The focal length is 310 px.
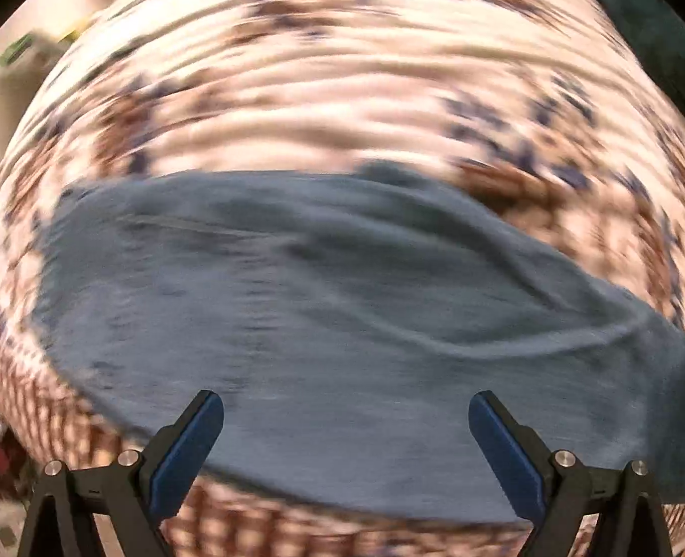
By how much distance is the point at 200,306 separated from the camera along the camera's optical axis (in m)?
0.217

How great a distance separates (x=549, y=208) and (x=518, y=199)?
37mm

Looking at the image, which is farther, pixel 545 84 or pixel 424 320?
pixel 545 84

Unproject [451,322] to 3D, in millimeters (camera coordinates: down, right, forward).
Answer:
(31, 78, 209)

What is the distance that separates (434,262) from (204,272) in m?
0.173

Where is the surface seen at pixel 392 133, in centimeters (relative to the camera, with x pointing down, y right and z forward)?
(-13.1, 4.5, 25.5)

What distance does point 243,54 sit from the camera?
0.278m

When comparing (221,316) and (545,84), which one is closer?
(221,316)

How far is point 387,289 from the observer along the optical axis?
0.215 metres

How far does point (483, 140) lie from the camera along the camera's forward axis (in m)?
0.254

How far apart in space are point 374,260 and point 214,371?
0.465 ft

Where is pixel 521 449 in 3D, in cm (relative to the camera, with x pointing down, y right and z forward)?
(4.7, 5.1, 6.7)

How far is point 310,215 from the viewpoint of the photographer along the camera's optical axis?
0.218 metres

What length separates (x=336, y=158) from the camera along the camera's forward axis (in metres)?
0.251

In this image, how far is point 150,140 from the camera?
0.872 feet

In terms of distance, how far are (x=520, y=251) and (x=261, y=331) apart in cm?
20.4

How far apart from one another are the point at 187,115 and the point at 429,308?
0.304 meters

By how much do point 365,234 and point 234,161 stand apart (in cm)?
14.2

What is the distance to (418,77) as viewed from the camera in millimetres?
265

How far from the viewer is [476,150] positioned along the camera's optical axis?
0.251m
